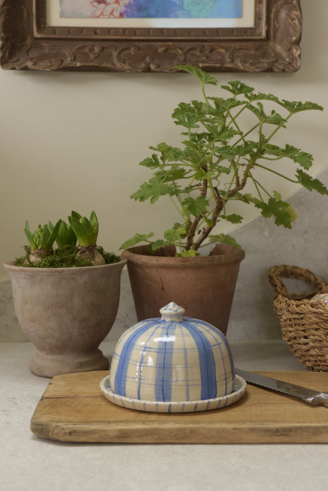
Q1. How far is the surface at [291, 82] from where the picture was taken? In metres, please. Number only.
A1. 1.169

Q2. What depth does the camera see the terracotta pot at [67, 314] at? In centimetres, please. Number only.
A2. 93.2

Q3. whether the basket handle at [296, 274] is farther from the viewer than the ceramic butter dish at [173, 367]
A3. yep

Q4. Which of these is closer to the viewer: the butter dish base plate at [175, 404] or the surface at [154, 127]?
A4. butter dish base plate at [175, 404]

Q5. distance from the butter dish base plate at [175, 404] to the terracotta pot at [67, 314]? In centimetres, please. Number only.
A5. 24.0

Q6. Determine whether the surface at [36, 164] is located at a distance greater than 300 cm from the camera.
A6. nope

